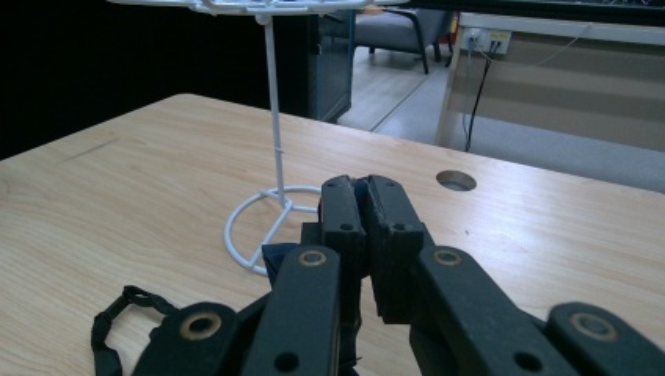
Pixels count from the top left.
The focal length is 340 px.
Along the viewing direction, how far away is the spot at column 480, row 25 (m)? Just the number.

1.253

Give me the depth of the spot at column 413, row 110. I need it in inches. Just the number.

90.5

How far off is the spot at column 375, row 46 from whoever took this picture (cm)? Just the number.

300.7

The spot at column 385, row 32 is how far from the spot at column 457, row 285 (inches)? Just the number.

124.0

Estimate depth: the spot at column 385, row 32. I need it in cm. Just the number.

288.3

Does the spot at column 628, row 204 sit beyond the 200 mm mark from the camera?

yes

